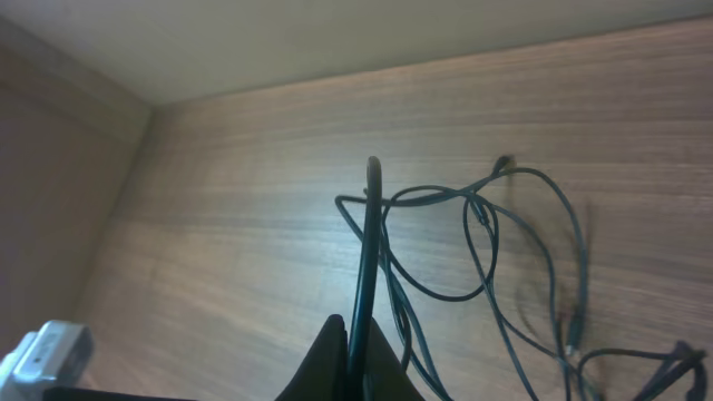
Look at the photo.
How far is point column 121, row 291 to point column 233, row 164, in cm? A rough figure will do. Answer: 32 centimetres
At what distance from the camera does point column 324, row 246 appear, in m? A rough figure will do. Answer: 0.45 metres
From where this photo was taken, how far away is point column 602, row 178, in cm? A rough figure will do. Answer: 31 centimetres
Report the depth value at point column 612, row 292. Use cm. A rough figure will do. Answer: 28 centimetres
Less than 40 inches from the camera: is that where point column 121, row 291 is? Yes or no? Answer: Yes
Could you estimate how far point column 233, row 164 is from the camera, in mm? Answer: 609 millimetres
